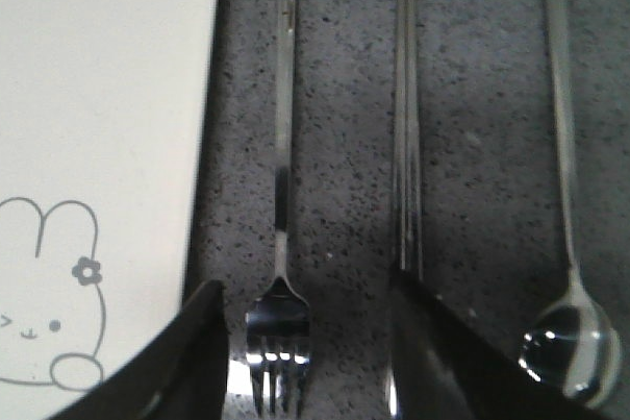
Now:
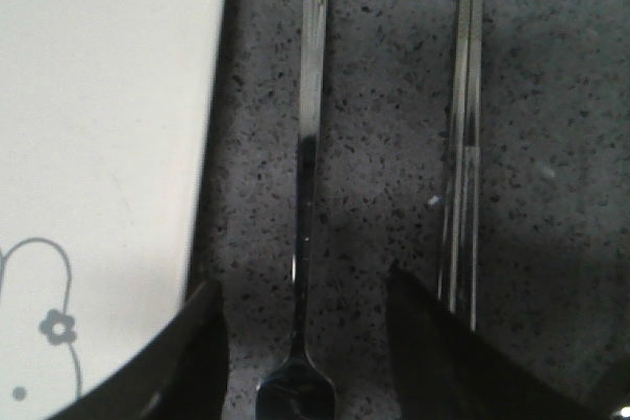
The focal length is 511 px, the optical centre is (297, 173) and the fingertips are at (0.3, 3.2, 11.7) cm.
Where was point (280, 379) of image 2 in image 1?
[265, 301]
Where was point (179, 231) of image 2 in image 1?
[184, 193]
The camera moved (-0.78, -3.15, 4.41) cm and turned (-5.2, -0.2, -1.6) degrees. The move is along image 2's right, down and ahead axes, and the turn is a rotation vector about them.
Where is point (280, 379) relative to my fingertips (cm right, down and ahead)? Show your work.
Same point in image 1: (265, 301)
Lens distortion: small
With the camera's turn undone = (265, 301) rotated by (5.2, 0.2, 1.6) degrees = (265, 252)
Disparity in y = 252 - 379 = -127 px
Pixels from centre = 252 - 173 = 79 px
Depth = (focal length * move down - pixels from centre * move ahead) / disparity = (511 * (-3.15) - 79 * 4.41) / (-127) = (-1609.65 - 348.39) / (-127) = -1958.04 / (-127) = 15.4 cm
Right of the camera = (x - centre x) * depth / focal length = (280 - 297) * 15.4 / 511 = -0.5 cm
Down from the camera = (y - centre y) * depth / focal length = (379 - 173) * 15.4 / 511 = 6.2 cm
From the fingertips = (right, down, depth) - fingertips = (-0.5, 6.2, 15.4) - (0.3, 3.2, 11.7) = (-0.8, 3.0, 3.7) cm
Is that point where the fingertips would close? no
